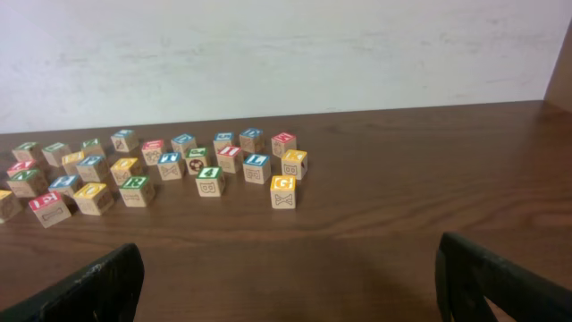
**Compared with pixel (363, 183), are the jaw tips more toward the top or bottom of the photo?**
bottom

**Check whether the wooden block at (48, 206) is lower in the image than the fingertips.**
no

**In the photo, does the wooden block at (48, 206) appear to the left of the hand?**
yes

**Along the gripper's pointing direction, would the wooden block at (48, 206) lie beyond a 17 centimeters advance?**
yes

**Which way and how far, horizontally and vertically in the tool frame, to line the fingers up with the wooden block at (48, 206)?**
left: 29.1 centimeters and down: 12.8 centimeters

